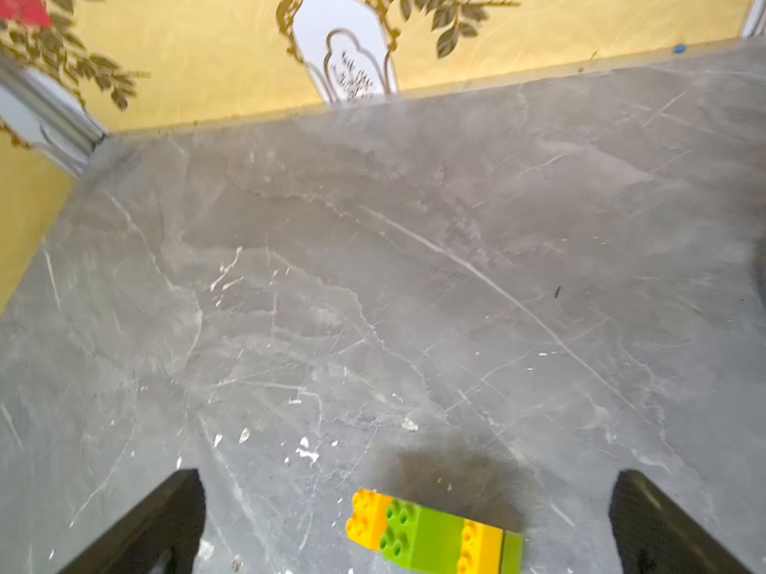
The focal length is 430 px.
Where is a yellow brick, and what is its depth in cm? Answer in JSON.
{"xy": [480, 536], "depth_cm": 26.7}
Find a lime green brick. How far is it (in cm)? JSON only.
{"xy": [420, 541], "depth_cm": 26.0}
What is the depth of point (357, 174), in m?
0.55
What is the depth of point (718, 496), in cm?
30.4
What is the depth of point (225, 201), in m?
0.59
